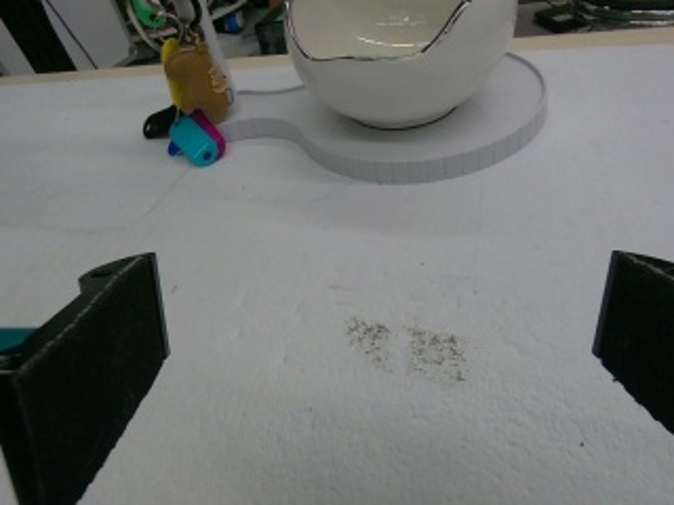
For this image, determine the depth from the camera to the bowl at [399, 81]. 24 cm
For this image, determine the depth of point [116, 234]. 28 cm
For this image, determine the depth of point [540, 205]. 24 cm
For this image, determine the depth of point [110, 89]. 48 cm
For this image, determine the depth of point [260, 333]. 21 cm
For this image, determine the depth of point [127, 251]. 27 cm
